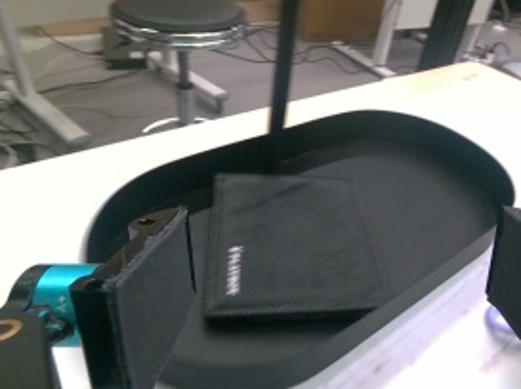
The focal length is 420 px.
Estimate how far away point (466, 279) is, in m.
0.26
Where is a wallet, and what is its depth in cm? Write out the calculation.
Location: (292, 245)
Endpoints: (208, 247), (373, 247)
Size in pixels = 373 - 208 = 165 px
Actual size ≈ 9.6 cm
Depth = focal length · actual size / size in pixels = 420 · 9.6 / 165 = 24.4 cm
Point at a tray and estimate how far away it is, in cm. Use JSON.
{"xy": [474, 163], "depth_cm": 33.0}
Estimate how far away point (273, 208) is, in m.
0.26
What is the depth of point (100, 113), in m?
1.56
